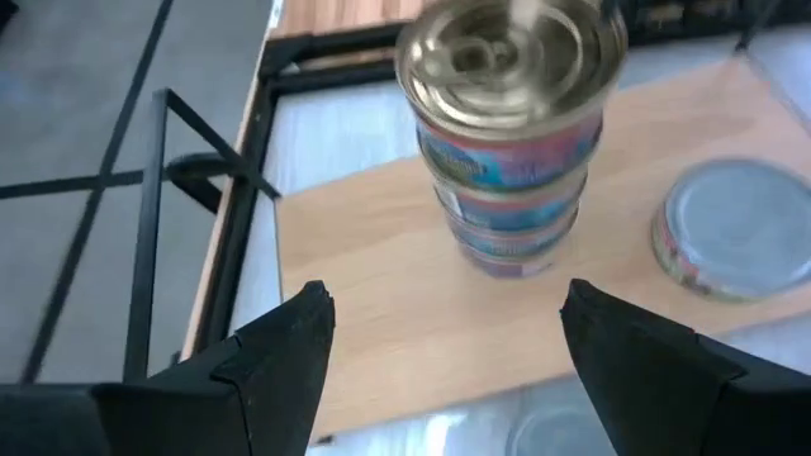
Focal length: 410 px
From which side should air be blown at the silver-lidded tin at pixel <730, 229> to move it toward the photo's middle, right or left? Right
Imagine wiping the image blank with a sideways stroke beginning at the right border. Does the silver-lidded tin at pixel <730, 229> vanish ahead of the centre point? Yes
